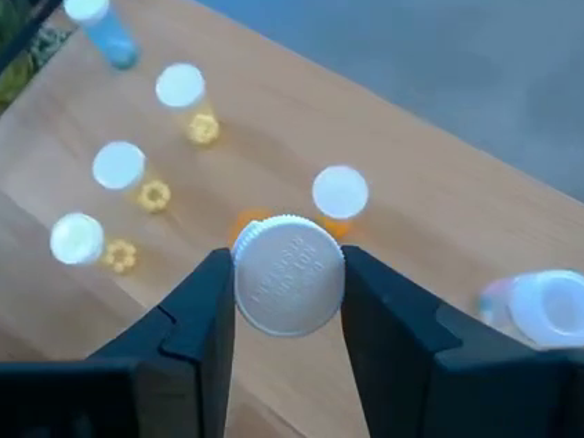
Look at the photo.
Operator: If we want the white cap at (287, 252) and the blue bottle at (89, 4) less likely to touch, which way should the blue bottle at (89, 4) be nudged sideways in the picture, right or left?
Robot: left
Operator: In a copy of this image mirrored left-to-right, is the white cap at (287, 252) to the left or right of the blue bottle at (89, 4)?
Robot: left
Operator: Suppose the left side of the image were blacked out. Would the white-capped yellow bottle at (180, 87) be hidden?
Robot: yes
Operator: Comparing closeness to the camera, which of these claims is accurate: the white cap at (287, 252) is nearer or the blue bottle at (89, 4) is nearer?
Robot: the white cap is nearer
